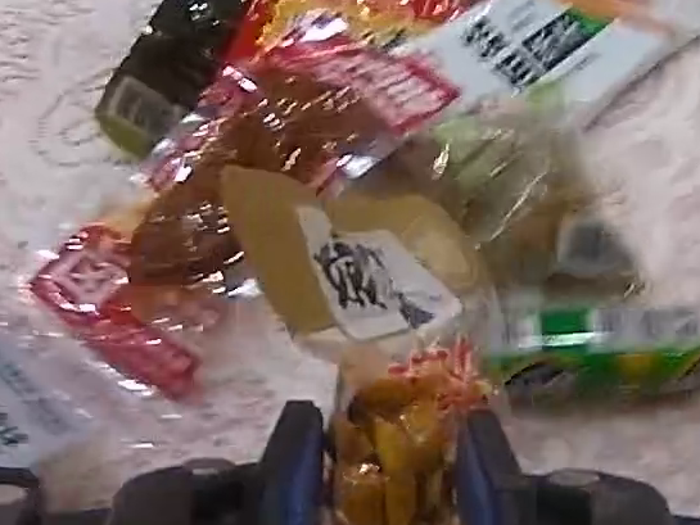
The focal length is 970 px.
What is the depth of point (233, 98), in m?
0.292
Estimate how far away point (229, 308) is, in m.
0.274
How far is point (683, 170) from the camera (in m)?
0.309
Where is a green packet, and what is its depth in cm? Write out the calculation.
Position in the image: (547, 354)
Endpoints: (609, 304), (609, 398)
Size in the image = 398 − 304 = 94 px
True size ≈ 2.5 cm
Depth = focal length × true size ÷ size in the image = 970 × 2.5 ÷ 94 = 25.8 cm
